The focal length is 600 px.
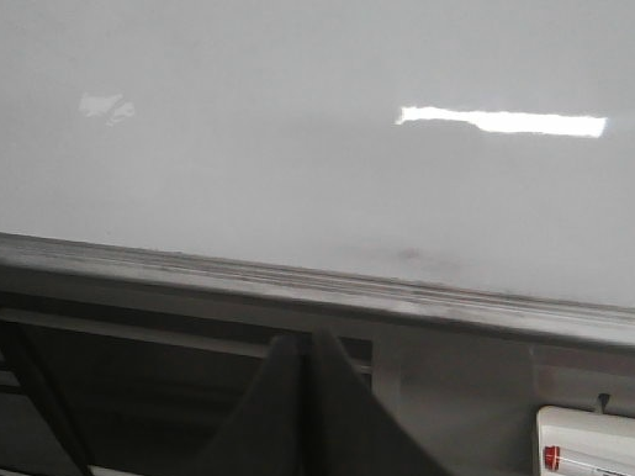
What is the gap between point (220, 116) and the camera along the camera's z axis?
1.061 ft

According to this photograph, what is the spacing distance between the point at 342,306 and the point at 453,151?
0.10m

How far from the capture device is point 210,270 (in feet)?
1.11

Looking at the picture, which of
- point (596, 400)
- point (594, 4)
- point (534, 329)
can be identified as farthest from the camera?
point (596, 400)

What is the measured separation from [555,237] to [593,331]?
0.05m

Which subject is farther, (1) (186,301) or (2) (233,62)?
(1) (186,301)

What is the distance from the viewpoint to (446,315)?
0.32 metres

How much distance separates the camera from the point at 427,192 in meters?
0.31

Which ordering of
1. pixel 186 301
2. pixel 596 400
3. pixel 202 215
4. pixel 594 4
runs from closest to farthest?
pixel 594 4
pixel 202 215
pixel 186 301
pixel 596 400

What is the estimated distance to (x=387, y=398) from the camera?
44.4cm

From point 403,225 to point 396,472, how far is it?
0.25 meters

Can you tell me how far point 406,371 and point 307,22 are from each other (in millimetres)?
241

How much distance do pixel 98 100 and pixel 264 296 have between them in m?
0.14

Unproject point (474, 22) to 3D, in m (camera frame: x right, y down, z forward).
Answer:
(0.075, -0.103, 0.288)

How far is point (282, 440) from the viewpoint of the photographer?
0.256ft

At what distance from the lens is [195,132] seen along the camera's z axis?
328 mm

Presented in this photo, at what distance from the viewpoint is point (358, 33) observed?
30.0 centimetres

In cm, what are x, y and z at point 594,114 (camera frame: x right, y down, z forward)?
(13.0, -5.8, 28.5)

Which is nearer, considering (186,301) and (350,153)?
(350,153)

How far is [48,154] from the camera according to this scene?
0.35 metres

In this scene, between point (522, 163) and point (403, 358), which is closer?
point (522, 163)

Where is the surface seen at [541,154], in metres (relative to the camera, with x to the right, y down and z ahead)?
(0.108, -0.040, 0.294)

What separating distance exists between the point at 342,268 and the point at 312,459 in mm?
234
